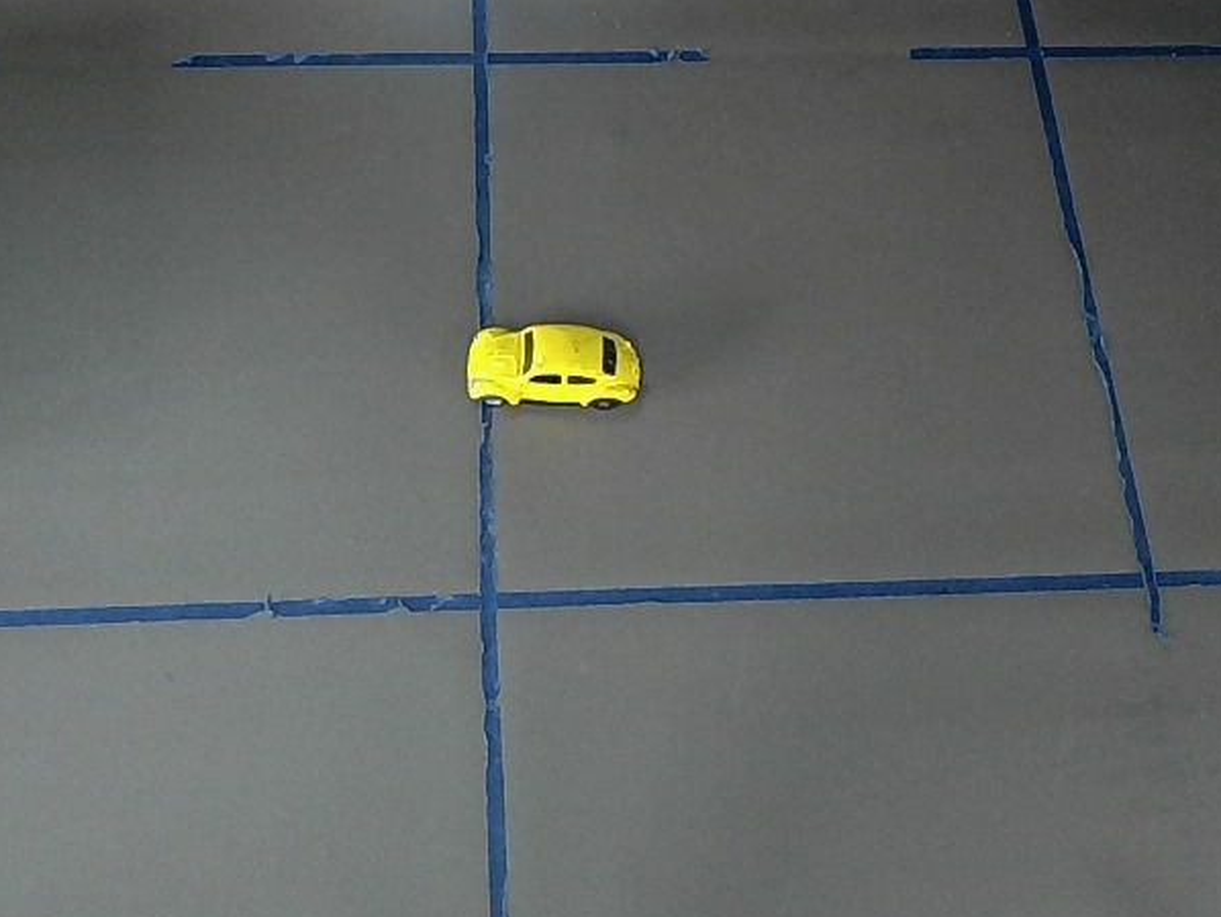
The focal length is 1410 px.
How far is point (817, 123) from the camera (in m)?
0.981
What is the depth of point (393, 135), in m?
0.964
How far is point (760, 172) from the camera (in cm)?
96.7
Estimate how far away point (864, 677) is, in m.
0.822
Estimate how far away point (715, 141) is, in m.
0.974
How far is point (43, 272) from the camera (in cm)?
91.1
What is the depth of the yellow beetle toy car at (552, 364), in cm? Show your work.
Opposite edges: (464, 364), (640, 364)
True size ≈ 10.9 cm
Apparent size = 640 − 464 = 176 px
Depth = focal length × true size / apparent size = 1410 × 10.9 / 176 = 87.3 cm
